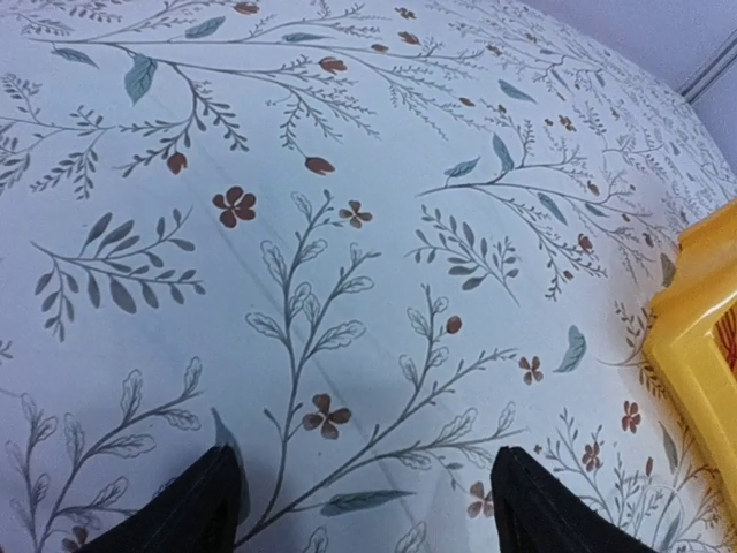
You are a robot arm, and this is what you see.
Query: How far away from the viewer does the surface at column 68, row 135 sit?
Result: around 4.9 inches
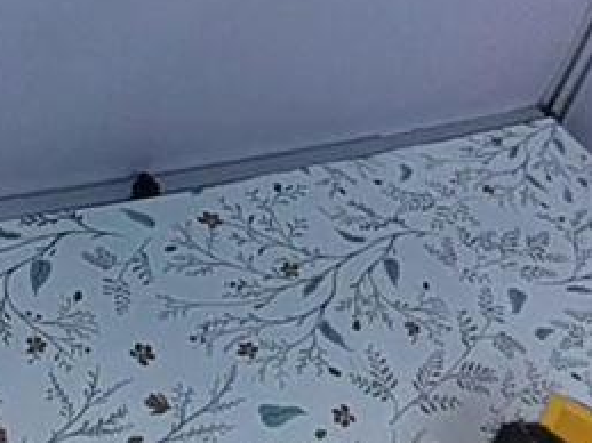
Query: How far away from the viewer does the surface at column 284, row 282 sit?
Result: around 23.6 inches
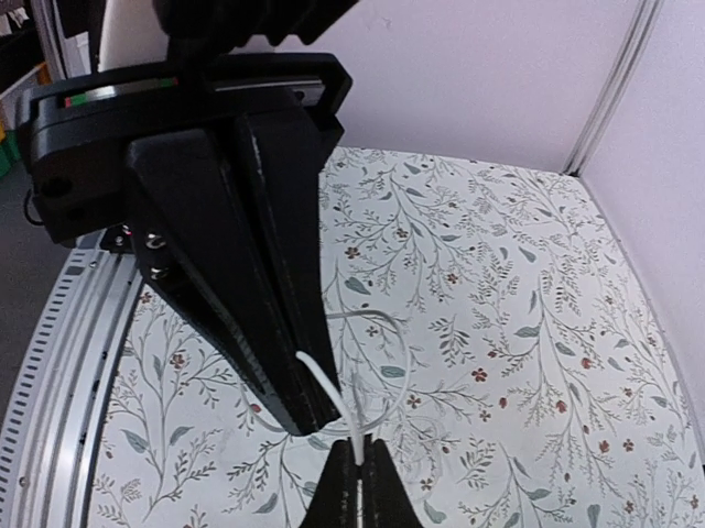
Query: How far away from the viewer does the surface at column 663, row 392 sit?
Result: around 14.2 inches
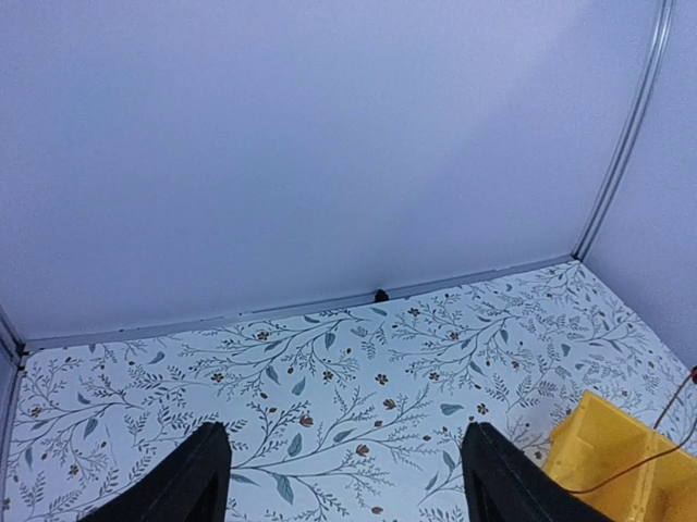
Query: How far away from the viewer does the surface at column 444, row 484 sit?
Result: around 13.9 inches
